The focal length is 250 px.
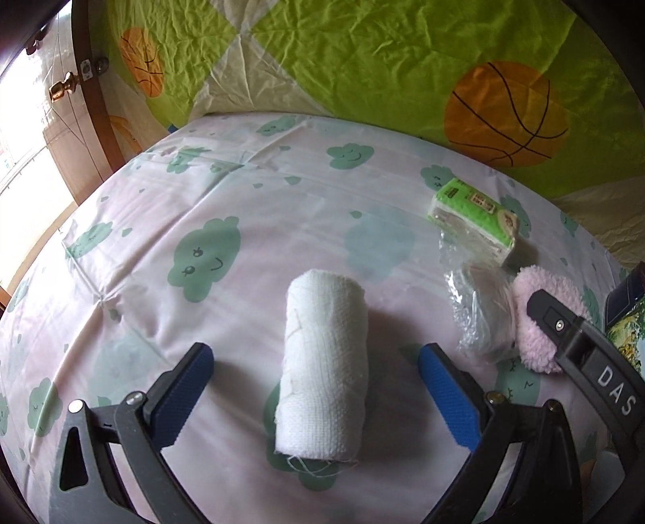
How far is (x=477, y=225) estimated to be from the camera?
14.0 cm

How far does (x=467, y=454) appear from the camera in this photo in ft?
0.258

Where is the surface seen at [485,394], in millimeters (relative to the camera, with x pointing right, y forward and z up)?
(59, 63, -42)

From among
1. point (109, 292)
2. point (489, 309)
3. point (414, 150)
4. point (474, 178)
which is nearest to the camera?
point (489, 309)

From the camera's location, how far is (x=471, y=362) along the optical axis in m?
0.107

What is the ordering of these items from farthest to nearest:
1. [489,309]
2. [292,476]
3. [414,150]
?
1. [414,150]
2. [489,309]
3. [292,476]

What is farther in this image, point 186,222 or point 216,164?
point 216,164

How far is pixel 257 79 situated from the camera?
0.240m

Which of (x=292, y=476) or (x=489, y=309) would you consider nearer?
(x=292, y=476)

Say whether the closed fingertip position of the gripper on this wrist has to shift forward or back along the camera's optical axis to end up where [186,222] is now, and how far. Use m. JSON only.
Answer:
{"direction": "forward", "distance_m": 0.036}

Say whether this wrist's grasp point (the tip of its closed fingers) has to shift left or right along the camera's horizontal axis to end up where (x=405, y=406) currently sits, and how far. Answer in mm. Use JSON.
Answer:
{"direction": "right", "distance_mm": 42}

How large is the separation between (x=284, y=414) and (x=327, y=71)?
12.05 inches

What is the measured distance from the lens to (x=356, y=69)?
7.57 inches

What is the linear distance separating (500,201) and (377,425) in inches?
9.55

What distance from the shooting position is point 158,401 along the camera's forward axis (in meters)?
0.062

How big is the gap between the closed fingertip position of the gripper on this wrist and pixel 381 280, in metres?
0.051

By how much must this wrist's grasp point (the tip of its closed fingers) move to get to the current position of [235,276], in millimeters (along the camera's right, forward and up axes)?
(-47, 9, 34)

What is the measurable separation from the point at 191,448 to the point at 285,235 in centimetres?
13.6

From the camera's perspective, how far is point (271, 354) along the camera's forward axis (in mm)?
113

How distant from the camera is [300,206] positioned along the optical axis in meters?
0.175

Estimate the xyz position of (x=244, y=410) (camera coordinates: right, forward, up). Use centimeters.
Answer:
(-3.2, 9.6, -6.1)

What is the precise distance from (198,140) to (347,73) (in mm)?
203

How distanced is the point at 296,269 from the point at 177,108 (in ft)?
1.355

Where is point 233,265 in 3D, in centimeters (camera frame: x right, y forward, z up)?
(-4.9, 14.4, 0.6)

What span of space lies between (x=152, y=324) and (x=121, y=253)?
3.17 inches

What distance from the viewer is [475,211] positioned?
140mm

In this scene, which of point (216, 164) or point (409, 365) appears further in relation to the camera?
point (216, 164)
